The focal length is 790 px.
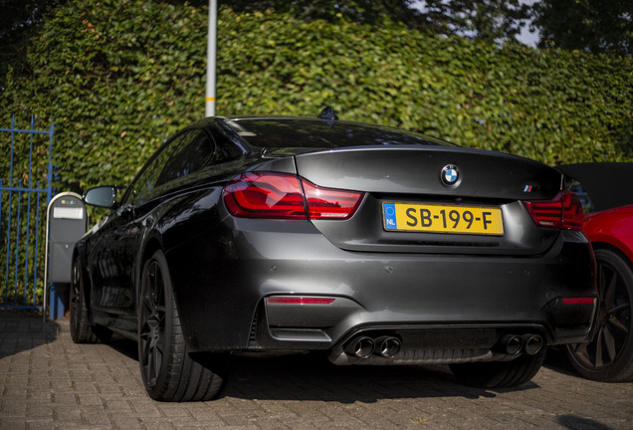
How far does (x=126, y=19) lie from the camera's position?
28.3ft

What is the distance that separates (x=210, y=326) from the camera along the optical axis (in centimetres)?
346

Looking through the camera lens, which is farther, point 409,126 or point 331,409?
point 409,126

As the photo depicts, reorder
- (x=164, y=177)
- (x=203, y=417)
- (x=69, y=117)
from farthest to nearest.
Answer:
1. (x=69, y=117)
2. (x=164, y=177)
3. (x=203, y=417)

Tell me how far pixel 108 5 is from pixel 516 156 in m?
6.18

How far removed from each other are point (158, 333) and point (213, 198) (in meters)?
0.89

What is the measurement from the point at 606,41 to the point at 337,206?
73.2 ft

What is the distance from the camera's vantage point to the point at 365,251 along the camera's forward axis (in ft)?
10.8

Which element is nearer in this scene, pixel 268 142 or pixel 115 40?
pixel 268 142

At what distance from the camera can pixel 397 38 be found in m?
9.03

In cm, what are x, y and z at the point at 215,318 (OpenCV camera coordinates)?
(-44, 45, 344)

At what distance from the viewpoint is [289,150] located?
3.58m

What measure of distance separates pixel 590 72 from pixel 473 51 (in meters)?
1.64

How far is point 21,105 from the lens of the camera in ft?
28.4

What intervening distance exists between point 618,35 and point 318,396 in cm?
2164

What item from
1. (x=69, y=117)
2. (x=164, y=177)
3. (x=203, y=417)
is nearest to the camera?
(x=203, y=417)

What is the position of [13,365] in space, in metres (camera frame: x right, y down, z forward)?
(-2.02, 1.01, 5.27)

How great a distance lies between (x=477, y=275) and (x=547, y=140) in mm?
6421

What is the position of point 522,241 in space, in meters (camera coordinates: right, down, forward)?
(0.93, 0.12, 3.57)

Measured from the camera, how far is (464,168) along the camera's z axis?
3516 mm

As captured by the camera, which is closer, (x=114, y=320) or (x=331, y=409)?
(x=331, y=409)

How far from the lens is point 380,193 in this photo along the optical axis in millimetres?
3379

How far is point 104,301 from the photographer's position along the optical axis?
17.9 ft
